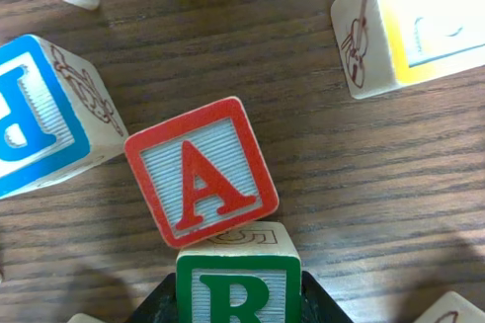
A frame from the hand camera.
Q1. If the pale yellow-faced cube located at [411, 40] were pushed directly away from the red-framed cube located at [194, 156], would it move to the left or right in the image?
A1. Right

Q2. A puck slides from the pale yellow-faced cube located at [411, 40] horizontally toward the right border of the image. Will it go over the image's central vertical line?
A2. No

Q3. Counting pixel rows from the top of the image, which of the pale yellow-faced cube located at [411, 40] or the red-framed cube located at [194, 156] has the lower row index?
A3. The pale yellow-faced cube

